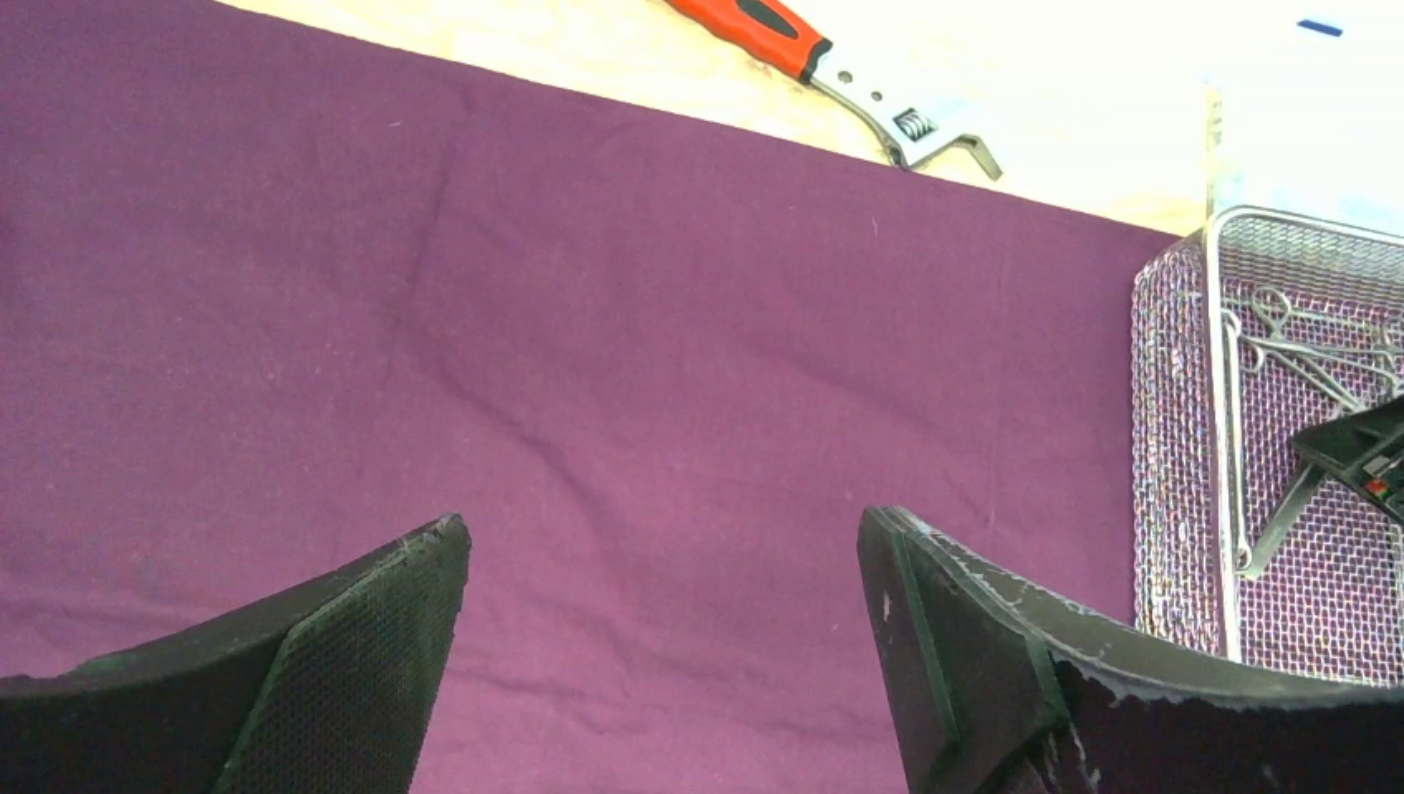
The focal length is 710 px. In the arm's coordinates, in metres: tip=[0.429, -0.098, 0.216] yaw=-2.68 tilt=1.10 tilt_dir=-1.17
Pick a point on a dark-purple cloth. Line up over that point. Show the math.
Dark-purple cloth: at (411, 288)
Going straight down, the gripper lands at: (635, 558)
Error right in the image ≈ -0.114 m
Error up in the image ≈ 0.127 m
Image right, in the arm's axes = (cos(yaw), sin(yaw)) = (cos(-2.68), sin(-2.68)) = (-0.895, -0.445)
Image up, in the arm's axes = (-sin(yaw), cos(yaw)) = (0.445, -0.895)
Move = error right × image right + error up × image up = -0.114 × (-0.895, -0.445) + 0.127 × (0.445, -0.895) = (0.159, -0.063) m
Target = tip + move = (0.429, -0.098) + (0.159, -0.063) = (0.588, -0.161) m
Length of the move = √(0.159² + (-0.063)²) = 0.171 m
Lined up before the move (within 0.02 m)? 0.171 ≥ 0.02, so no
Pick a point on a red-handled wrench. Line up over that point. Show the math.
Red-handled wrench: at (919, 131)
Going straight down, the gripper lands at: (635, 558)
Error right in the image ≈ 0.150 m
Error up in the image ≈ 0.236 m
Image right, in the arm's axes = (cos(yaw), sin(yaw)) = (cos(-2.68), sin(-2.68)) = (-0.895, -0.445)
Image up, in the arm's axes = (-sin(yaw), cos(yaw)) = (0.445, -0.895)
Move = error right × image right + error up × image up = 0.150 × (-0.895, -0.445) + 0.236 × (0.445, -0.895) = (-0.029, -0.278) m
Target = tip + move = (0.429, -0.098) + (-0.029, -0.278) = (0.400, -0.376) m
Length of the move = √((-0.029)² + (-0.278)²) = 0.280 m
Lined up before the move (within 0.02 m)? 0.280 ≥ 0.02, so no
